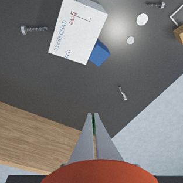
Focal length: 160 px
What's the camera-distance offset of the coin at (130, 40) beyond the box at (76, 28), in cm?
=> 11.8
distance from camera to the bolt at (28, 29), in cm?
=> 33.8
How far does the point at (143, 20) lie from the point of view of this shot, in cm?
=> 35.7
